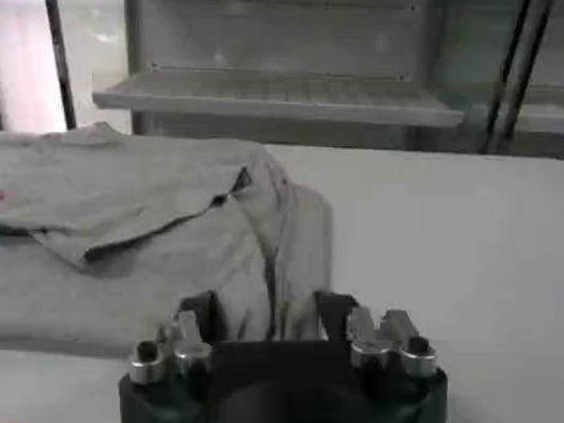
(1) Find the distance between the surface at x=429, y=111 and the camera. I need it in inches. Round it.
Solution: 40
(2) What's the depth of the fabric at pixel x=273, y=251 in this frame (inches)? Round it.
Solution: 11
